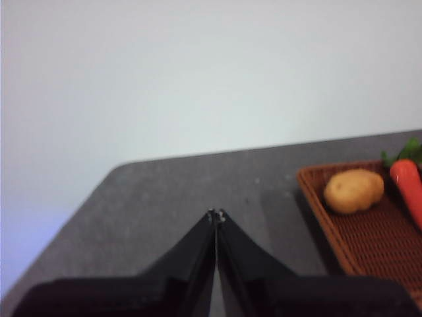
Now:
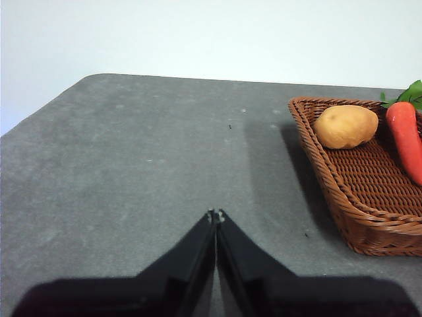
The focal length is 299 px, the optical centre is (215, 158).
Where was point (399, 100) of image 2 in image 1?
[400, 158]
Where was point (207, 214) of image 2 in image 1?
on the gripper
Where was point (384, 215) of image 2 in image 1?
hidden
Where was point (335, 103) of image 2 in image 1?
[340, 169]
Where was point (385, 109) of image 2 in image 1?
[388, 168]
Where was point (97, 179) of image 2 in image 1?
hidden
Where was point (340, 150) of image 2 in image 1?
[354, 215]
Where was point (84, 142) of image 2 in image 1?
[118, 240]
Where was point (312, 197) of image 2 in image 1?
[332, 270]
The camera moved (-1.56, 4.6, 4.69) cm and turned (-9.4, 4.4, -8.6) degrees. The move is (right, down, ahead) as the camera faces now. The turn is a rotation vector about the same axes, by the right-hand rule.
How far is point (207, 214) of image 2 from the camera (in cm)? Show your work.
Match in image 1: it moves with the camera, so can't triangulate
Estimated depth ≈ 12.5 cm
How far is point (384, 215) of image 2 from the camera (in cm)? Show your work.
Match in image 1: hidden, so can't triangulate
Estimated depth ≈ 22.5 cm
